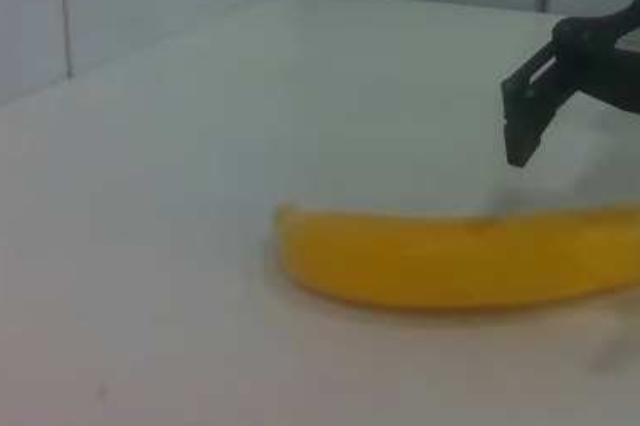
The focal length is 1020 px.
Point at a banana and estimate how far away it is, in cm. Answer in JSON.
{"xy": [477, 256], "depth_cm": 43.6}
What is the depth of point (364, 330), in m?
0.425
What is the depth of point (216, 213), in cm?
53.5
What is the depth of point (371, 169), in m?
0.596
